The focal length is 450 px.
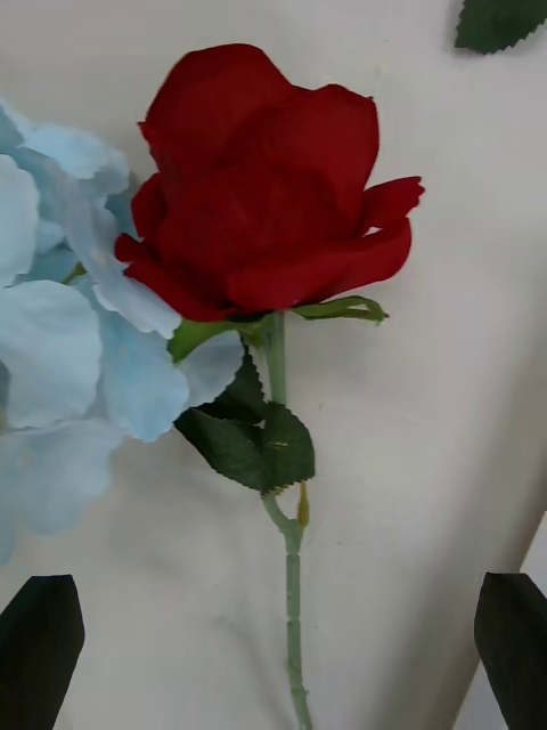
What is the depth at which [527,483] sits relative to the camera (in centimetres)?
19.7

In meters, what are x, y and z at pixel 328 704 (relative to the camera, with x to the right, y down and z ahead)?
(0.028, 0.156, 0.204)

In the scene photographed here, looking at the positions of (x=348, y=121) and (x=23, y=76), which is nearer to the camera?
(x=348, y=121)

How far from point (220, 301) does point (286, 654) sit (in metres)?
0.17

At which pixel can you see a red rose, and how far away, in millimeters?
(268, 187), 106 millimeters

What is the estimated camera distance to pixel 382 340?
0.18 meters

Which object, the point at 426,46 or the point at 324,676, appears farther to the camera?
the point at 324,676

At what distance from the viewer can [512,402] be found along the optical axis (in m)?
0.19

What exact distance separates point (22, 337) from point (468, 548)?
7.76 inches

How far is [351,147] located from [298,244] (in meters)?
0.03

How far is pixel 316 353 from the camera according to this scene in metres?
0.18

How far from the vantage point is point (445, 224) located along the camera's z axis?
17.6 centimetres

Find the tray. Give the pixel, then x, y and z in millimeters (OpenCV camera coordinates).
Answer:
[480, 710], at (92, 149, 192)

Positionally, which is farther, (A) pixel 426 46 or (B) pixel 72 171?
(A) pixel 426 46

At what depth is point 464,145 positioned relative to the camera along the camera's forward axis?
0.17 meters

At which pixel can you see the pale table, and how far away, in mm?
(455,400), 188 mm

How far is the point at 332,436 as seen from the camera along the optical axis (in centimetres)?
18.4

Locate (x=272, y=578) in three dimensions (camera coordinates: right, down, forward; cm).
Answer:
(0.2, 9.1, 19.1)

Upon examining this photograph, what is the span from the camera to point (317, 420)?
0.599 ft

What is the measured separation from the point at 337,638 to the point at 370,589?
0.03 meters
